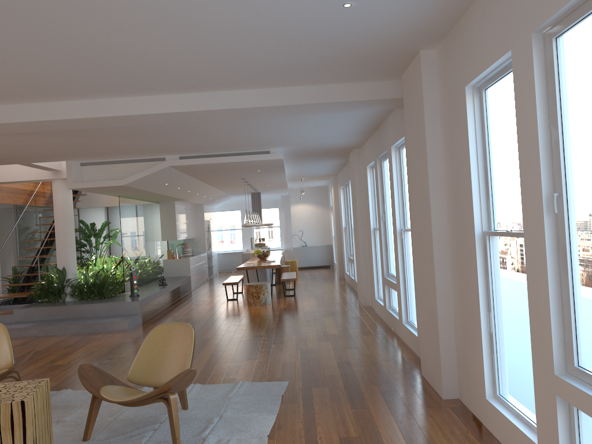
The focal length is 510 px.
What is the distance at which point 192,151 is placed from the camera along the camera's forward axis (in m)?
7.89

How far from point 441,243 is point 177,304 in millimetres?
7519

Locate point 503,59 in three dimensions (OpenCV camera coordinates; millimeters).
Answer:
(1188, -927, 2930)

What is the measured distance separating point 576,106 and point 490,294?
4.97 feet

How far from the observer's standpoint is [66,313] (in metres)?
8.55

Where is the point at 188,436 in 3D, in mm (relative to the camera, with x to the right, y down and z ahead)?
(-772, 1535, 3673)

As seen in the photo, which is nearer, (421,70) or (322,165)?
(421,70)

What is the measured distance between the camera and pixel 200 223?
50.5ft

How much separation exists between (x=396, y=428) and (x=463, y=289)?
111 centimetres

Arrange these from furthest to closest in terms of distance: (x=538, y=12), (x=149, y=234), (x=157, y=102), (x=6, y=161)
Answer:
(x=149, y=234), (x=6, y=161), (x=157, y=102), (x=538, y=12)

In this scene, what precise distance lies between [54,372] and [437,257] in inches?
173

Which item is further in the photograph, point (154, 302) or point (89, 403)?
point (154, 302)

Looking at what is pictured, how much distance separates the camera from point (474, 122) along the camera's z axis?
349 centimetres

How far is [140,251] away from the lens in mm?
11139

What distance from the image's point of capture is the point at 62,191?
922cm

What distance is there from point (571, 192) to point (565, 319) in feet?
2.03

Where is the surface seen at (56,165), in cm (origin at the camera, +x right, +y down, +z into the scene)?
(-419, -99, 898)

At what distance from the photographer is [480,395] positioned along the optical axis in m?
3.59

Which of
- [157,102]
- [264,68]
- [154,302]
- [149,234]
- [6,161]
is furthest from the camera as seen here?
[149,234]

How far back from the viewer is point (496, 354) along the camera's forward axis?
11.3ft

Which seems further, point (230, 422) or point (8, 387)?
point (230, 422)

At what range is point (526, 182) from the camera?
2670mm

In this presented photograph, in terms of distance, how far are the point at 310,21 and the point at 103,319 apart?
6454 millimetres
